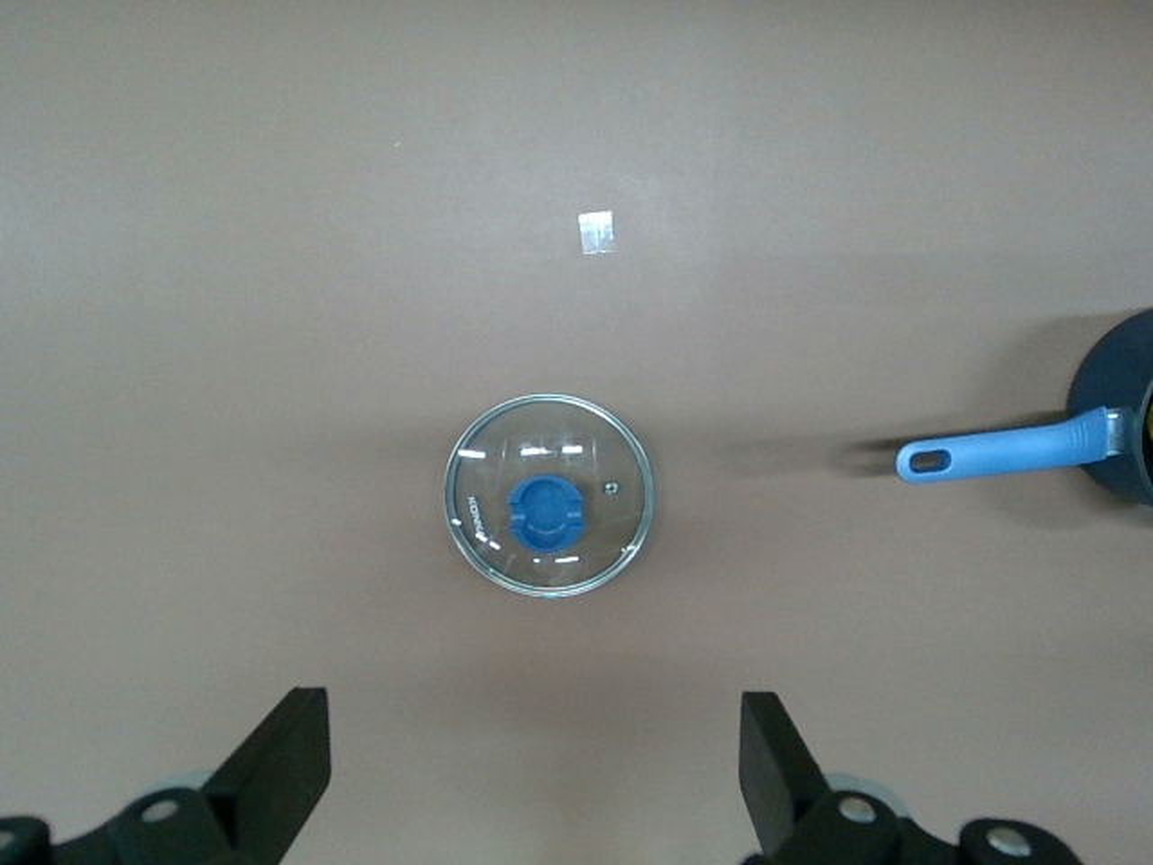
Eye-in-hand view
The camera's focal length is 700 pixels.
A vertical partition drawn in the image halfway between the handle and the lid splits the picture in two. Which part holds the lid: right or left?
left
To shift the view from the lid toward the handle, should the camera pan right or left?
right
